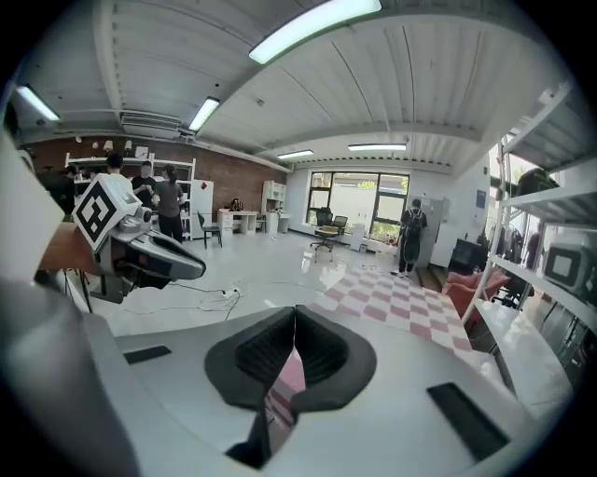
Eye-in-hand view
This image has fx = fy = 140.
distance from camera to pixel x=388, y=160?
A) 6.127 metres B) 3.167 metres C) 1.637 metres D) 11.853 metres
B
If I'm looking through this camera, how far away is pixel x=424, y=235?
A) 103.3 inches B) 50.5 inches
A
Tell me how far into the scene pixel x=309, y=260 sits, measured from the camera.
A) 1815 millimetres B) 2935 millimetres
B
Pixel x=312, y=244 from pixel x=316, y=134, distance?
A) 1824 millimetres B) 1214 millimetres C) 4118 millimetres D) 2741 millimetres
D
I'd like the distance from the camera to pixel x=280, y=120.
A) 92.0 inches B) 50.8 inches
A
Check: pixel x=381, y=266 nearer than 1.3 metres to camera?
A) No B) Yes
A
